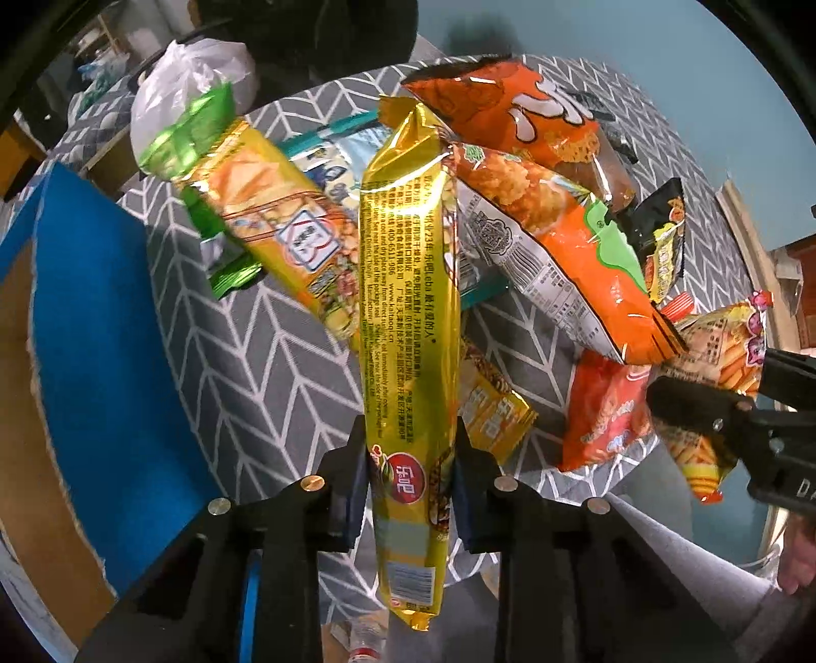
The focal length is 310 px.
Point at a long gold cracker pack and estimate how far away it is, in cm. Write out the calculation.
Pixel: (409, 298)
Edge pixels: (361, 368), (458, 367)
Span in the image = √((458 − 361)² + (368 − 367)²) = 97 px
True span ≈ 2.7 cm
Depth = focal length × true span ÷ span in the image = 310 × 2.7 ÷ 97 = 8.6 cm
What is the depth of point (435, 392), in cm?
8.5
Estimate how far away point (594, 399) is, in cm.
14.9
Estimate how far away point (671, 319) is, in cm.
16.3
